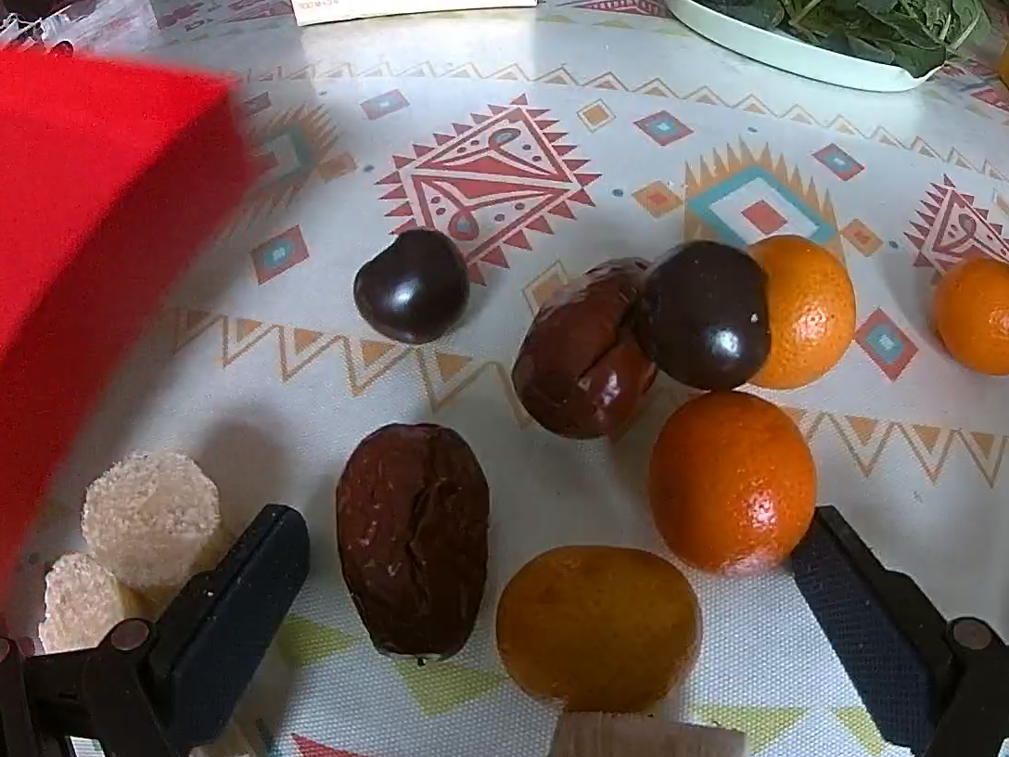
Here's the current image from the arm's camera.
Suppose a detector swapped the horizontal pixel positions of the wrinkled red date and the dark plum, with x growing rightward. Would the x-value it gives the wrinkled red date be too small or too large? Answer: Too large.
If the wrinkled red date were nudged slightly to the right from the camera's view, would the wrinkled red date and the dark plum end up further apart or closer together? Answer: Closer together.
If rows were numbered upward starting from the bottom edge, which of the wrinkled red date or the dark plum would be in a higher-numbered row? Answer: The dark plum.
